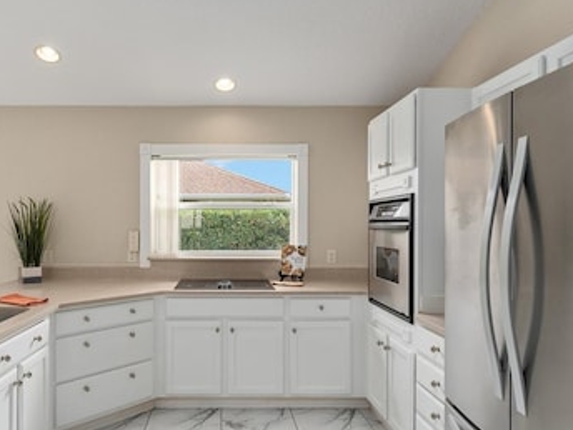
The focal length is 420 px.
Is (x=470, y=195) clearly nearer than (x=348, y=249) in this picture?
Yes

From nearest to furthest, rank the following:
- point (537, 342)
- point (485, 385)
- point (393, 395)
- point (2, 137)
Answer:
1. point (537, 342)
2. point (485, 385)
3. point (393, 395)
4. point (2, 137)

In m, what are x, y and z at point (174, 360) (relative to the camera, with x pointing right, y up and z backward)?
(-0.79, -1.01, -2.80)

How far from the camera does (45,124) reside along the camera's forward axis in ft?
10.5

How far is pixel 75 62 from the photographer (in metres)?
2.74

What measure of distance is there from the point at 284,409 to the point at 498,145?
7.71 ft

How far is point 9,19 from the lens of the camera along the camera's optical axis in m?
2.34

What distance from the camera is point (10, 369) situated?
1.76m

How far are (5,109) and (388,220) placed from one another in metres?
3.02

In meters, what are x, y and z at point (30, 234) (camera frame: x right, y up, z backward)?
(-1.98, -0.15, -3.01)

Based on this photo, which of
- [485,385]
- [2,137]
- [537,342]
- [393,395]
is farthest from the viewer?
[2,137]

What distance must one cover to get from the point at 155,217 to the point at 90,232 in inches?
21.1

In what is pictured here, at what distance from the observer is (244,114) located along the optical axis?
11.3 feet

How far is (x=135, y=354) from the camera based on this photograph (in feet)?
8.74

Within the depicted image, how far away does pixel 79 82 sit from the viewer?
9.67ft

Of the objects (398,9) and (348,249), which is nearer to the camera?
(398,9)

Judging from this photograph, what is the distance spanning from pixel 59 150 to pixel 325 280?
94.3 inches

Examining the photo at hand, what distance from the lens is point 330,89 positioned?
3.29 m

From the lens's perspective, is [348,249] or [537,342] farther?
[348,249]

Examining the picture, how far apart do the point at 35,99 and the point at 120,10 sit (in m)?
1.25

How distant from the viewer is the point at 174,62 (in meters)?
2.83

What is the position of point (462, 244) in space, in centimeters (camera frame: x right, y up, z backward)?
(57, -10, -149)

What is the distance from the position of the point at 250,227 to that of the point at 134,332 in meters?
1.30
